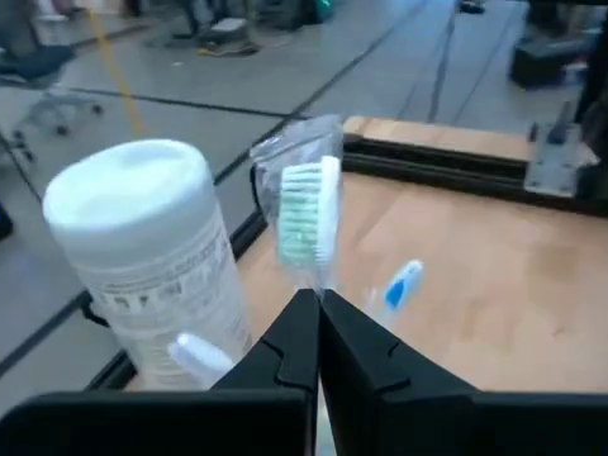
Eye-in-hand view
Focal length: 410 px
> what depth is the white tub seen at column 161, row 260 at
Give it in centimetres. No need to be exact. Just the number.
24
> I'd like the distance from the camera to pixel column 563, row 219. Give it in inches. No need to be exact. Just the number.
20
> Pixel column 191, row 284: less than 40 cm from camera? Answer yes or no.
Yes.
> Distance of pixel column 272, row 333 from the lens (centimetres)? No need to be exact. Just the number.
8
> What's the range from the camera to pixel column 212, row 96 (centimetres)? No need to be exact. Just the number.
324
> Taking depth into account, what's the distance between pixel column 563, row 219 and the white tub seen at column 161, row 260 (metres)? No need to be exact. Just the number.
0.47
